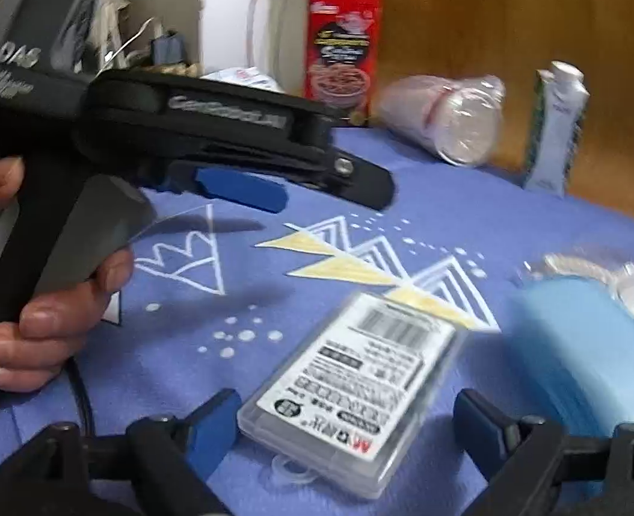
depth reading for pixel column 597, row 371 - 125 millimeters.
depth to pixel column 480, row 49 - 517 millimeters.
extra camera distance pixel column 202, row 6 compared to pixel column 225, row 371 - 540 millimeters.
closest to lens, pixel column 512, row 273 or pixel column 535, row 315 - Pixel column 535, row 315.
Euclidean distance pixel column 202, row 6 to pixel column 512, row 273 - 747 millimeters.
pixel column 135, row 217 depth (from camera) - 177 millimeters.
